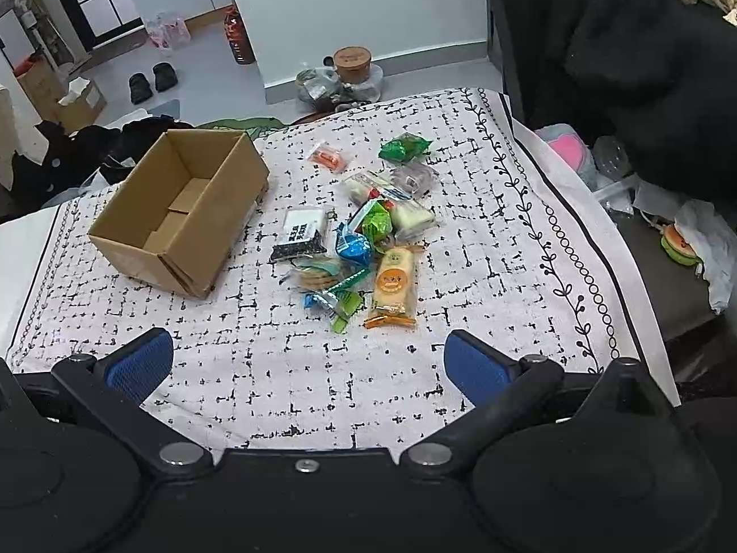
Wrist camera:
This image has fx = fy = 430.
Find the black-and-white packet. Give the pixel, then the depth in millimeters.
<302, 232>, 487 mm
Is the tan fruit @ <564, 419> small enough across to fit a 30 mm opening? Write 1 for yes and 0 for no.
I can't spot any tan fruit.
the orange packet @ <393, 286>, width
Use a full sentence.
The span of the orange packet @ <393, 286> from edge to edge is 41 mm.
